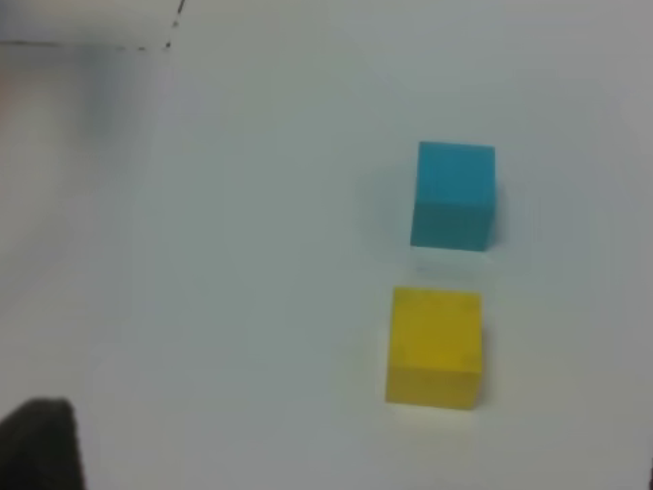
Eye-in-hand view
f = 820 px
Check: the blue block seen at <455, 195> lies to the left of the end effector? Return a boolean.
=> False
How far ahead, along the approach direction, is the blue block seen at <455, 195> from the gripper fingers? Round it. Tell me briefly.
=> The blue block seen at <455, 195>: 29 cm.
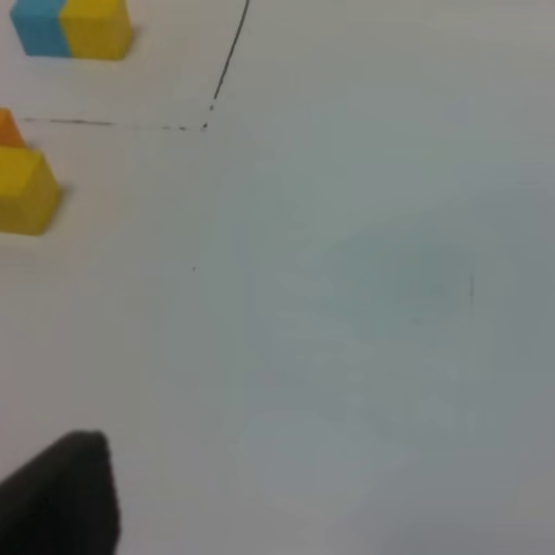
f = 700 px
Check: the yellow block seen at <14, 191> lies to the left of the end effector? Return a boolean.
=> True
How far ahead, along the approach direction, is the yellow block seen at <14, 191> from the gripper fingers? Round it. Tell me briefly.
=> The yellow block seen at <14, 191>: 35 cm.
